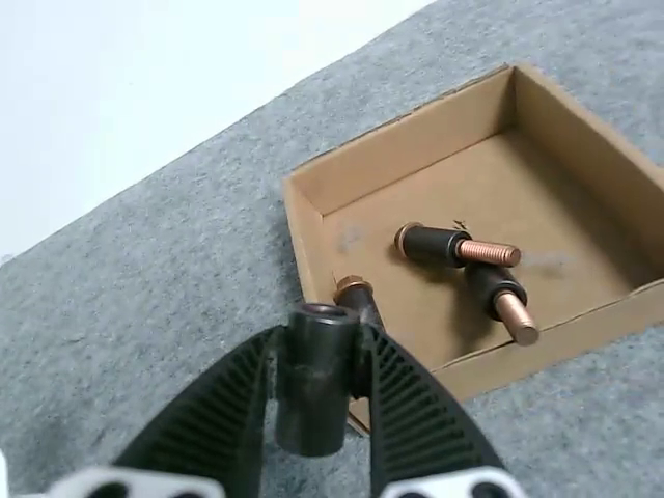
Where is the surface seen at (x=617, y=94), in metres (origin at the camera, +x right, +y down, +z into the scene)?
(0.161, -0.091, 0.277)

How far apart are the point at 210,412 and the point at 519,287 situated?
13.5 cm

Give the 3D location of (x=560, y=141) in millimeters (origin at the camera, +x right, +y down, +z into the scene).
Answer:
(112, -56, 244)

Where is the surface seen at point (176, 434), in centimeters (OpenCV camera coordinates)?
(-2.8, 3.1, 8.0)

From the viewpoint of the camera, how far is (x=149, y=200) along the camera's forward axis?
0.408 m

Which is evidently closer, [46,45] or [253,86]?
[46,45]

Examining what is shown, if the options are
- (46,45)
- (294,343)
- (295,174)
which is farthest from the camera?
(46,45)

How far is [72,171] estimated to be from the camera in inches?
16.36

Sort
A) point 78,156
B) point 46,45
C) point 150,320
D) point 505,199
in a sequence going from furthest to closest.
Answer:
point 78,156, point 46,45, point 150,320, point 505,199

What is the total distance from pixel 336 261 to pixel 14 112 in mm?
303

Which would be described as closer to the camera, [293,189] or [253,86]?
[293,189]

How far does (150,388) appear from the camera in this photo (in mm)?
264

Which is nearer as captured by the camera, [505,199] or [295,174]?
[505,199]

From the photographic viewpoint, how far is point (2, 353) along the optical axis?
13.51 inches

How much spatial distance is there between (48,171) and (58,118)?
4.9 centimetres

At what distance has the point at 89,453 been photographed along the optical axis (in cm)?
25.0

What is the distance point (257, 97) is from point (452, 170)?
0.775 feet

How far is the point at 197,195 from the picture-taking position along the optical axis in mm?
383

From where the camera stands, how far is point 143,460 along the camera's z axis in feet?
0.241

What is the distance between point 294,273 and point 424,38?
25.9 cm

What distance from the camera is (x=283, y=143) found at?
0.386 metres

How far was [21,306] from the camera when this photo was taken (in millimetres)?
377

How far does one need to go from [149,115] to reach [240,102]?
0.080 m
